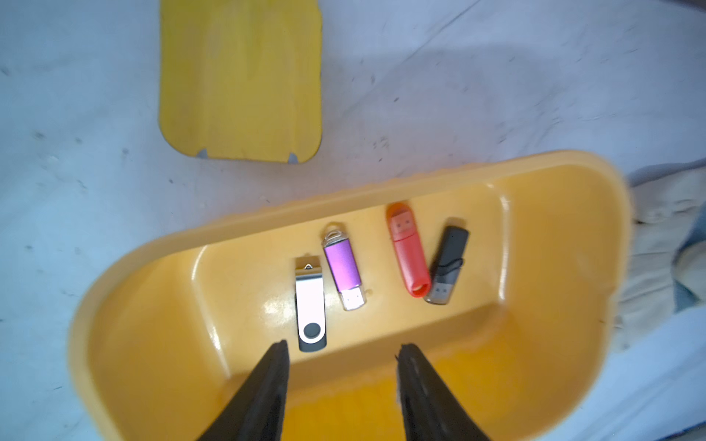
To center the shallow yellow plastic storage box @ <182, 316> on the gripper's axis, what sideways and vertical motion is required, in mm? left: 95 millimeters, down: 23 millimeters
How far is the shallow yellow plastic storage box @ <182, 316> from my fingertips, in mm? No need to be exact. 106 millimeters
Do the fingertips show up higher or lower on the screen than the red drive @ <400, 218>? lower
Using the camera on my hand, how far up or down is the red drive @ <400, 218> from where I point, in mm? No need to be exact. up: 17 millimeters
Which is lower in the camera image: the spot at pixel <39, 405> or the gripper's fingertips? the spot at pixel <39, 405>
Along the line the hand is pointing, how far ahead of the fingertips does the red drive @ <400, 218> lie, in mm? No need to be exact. 77 millimeters
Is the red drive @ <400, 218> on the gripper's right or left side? right
